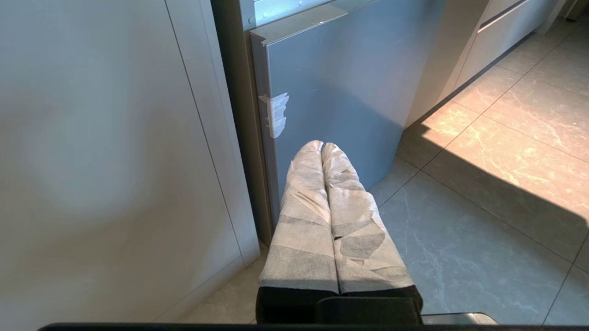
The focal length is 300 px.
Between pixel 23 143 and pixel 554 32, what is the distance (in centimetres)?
301.4

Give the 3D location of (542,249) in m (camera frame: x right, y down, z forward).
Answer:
(0.886, 0.284, 1.057)

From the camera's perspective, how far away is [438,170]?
1.313 m

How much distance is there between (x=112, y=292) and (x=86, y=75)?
46.2cm

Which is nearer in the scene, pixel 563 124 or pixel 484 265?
pixel 484 265

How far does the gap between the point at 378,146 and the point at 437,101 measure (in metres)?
0.694

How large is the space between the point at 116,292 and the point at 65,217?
255 mm

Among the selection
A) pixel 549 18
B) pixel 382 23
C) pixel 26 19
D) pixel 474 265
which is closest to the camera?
pixel 26 19

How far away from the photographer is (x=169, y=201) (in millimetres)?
581

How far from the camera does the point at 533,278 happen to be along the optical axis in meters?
0.988

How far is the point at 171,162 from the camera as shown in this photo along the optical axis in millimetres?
531

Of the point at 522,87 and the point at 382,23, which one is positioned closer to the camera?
the point at 382,23

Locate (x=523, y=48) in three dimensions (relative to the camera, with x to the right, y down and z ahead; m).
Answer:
(1.570, -0.831, 2.031)

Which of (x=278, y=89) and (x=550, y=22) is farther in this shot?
(x=550, y=22)

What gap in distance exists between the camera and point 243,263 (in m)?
0.983

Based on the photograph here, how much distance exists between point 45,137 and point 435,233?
3.765ft

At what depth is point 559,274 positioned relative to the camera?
0.996 metres

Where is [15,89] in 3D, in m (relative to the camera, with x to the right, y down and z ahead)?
(-0.302, -0.087, 0.323)

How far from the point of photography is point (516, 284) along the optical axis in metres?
0.978

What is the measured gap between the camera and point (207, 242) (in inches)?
29.90

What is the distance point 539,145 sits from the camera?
4.609 ft

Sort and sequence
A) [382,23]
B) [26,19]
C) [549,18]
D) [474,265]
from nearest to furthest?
[26,19]
[382,23]
[474,265]
[549,18]

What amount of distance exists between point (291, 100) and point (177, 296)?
0.624 m
